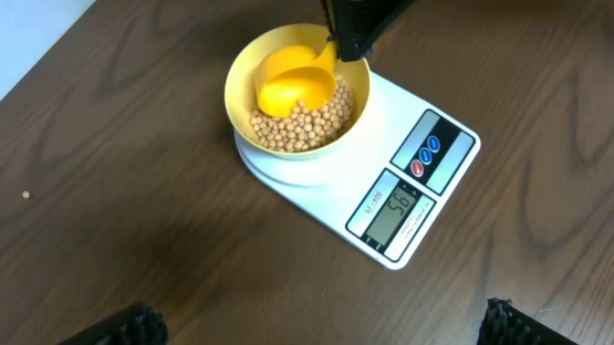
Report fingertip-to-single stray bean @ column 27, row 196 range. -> 416mm in a straight line.
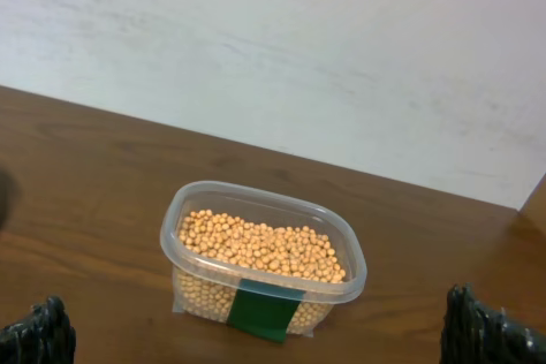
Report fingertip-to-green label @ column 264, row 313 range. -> 190mm in a straight line.
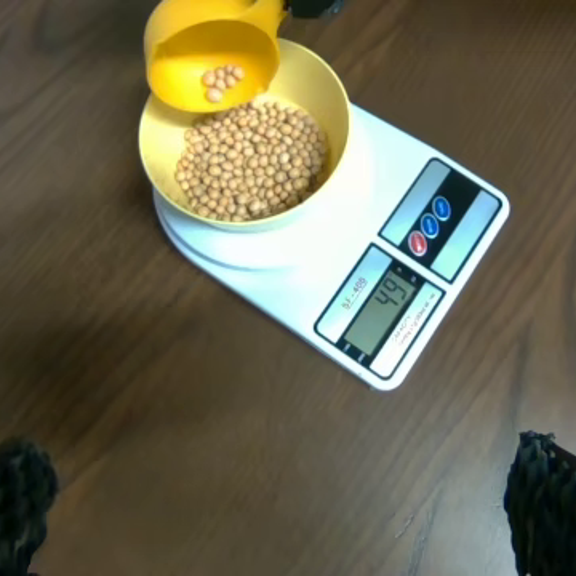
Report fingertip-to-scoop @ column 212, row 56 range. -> 218mm in a straight line.
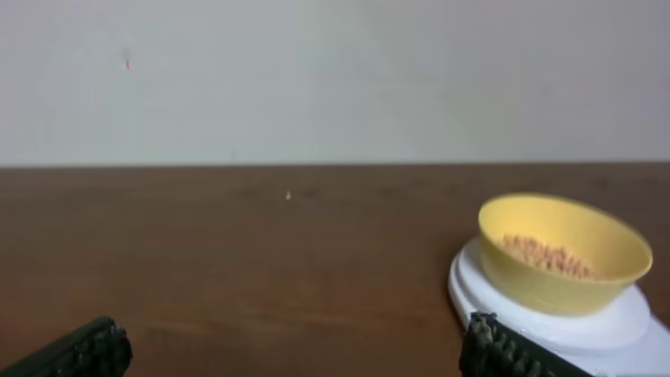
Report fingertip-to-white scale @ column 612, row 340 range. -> 294mm in a straight line.
